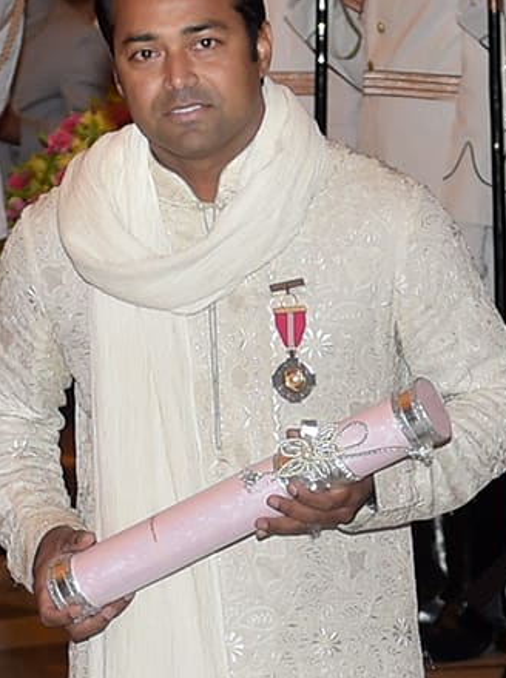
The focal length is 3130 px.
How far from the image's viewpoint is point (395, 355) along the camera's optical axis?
3.51m

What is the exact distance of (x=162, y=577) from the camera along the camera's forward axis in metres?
3.23

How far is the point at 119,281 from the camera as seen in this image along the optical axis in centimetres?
340

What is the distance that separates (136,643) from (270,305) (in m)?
0.40

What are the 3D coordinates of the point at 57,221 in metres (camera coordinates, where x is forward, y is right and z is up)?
(3.56, -0.22, 0.13)

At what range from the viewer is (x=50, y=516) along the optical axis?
3.43 meters

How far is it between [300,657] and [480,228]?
145 inches

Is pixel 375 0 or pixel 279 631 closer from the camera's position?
pixel 279 631

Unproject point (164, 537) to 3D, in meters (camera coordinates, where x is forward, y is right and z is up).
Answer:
(3.20, -0.09, -0.20)

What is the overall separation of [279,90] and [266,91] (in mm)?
19

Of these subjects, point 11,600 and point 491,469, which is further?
point 11,600

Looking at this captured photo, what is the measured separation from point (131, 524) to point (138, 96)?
46 cm

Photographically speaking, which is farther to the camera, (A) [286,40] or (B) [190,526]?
(A) [286,40]

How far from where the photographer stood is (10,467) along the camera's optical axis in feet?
11.6

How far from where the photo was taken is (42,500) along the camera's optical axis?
349 centimetres

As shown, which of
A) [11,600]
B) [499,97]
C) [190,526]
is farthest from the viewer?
[11,600]

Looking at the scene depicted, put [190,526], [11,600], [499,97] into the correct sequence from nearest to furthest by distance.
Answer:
[190,526] → [499,97] → [11,600]

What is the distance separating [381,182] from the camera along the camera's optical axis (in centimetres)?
347

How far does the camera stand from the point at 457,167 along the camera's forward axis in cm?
706

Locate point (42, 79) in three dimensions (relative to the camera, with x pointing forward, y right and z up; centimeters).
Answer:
(1041, -70, 87)

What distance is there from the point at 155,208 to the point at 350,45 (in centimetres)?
415

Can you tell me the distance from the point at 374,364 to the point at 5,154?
6.97 m

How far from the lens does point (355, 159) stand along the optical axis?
351 centimetres
